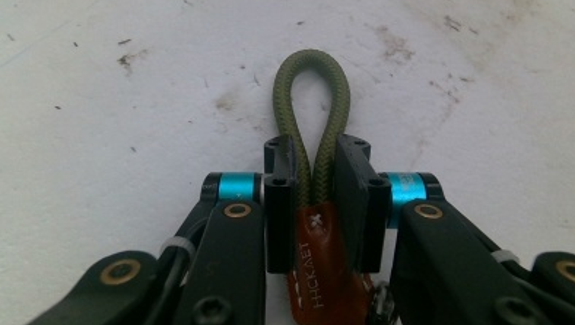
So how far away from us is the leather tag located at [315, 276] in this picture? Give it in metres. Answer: 0.086 m.
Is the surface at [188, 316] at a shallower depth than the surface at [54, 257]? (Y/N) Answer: Y.
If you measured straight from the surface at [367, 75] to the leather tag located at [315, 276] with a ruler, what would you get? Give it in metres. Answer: 0.086 m.
